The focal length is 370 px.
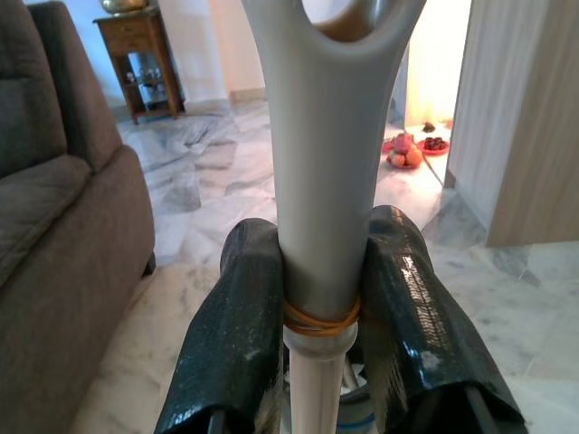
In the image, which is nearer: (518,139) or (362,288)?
(362,288)

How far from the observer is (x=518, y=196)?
1.027m

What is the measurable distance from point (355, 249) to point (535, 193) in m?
1.149

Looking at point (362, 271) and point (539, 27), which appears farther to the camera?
point (539, 27)

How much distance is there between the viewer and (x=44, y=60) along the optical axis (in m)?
0.816

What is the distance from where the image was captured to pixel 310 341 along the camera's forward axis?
0.091 metres

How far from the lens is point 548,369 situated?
811 mm

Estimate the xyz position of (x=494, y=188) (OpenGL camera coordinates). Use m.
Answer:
(0.582, 0.076, -1.067)

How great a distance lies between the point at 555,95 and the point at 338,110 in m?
1.036

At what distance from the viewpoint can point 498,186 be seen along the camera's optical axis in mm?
1044

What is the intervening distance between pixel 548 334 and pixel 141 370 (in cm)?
98.1

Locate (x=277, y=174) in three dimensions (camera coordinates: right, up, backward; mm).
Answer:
(-3, 8, -76)

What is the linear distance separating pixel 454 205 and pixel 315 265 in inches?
54.31

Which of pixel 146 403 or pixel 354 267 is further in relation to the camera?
pixel 146 403

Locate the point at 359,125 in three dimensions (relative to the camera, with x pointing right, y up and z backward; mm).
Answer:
(11, 15, -63)

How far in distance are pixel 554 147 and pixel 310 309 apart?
43.07 inches

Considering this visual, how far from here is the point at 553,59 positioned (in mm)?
817

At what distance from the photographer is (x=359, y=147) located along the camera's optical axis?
0.066m

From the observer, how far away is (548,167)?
0.972 metres

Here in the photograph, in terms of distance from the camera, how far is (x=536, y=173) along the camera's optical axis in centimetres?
98.2

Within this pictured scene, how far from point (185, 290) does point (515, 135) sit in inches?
39.28
